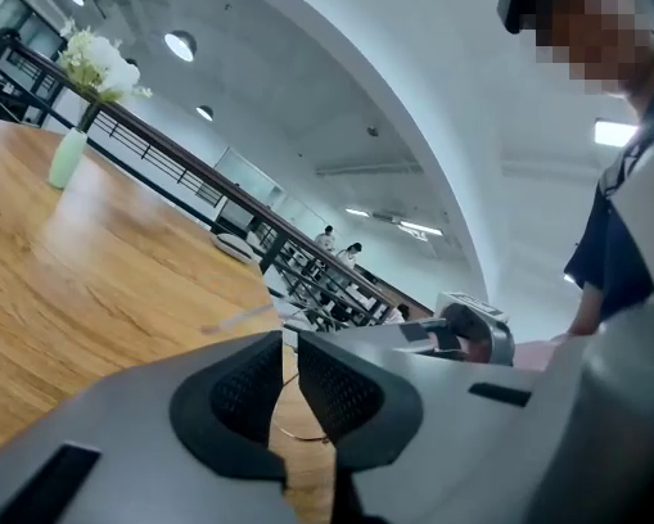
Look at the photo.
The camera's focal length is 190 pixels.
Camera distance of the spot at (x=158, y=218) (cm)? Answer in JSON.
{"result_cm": 43.6}
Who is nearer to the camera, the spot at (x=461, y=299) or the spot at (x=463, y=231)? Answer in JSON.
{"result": "spot at (x=461, y=299)"}
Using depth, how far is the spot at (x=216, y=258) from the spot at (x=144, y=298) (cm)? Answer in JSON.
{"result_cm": 34.4}
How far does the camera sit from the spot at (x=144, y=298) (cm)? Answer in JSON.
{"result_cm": 21.2}
